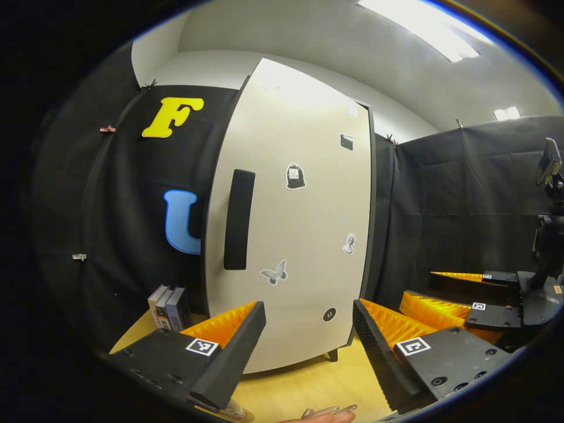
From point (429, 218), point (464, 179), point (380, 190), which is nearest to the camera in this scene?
point (464, 179)

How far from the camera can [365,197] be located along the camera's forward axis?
0.41m

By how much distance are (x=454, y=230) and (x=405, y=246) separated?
0.40m

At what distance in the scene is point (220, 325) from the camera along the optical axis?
0.10 metres

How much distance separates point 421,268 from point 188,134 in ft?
5.39

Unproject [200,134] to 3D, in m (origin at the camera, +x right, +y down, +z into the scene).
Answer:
(-0.424, -0.434, 0.817)

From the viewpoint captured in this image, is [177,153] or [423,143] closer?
[177,153]

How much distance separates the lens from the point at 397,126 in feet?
4.68

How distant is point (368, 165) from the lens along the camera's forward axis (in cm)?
42.3

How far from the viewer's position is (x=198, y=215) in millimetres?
788

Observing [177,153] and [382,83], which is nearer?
[177,153]

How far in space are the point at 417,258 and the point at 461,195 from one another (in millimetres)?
566

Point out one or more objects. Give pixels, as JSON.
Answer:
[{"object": "clear glass bottle", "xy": [234, 409]}, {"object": "phone", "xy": [550, 161]}, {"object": "light wooden table", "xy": [309, 382]}, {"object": "tall beige cabinet door", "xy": [291, 235]}]

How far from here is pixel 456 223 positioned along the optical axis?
75.1 cm

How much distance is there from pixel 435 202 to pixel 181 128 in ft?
5.23

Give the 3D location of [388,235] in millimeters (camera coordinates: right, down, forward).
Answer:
(789, 203, 1227)

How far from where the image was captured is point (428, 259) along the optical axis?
89.9 centimetres

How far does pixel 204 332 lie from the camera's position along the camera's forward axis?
0.08 m
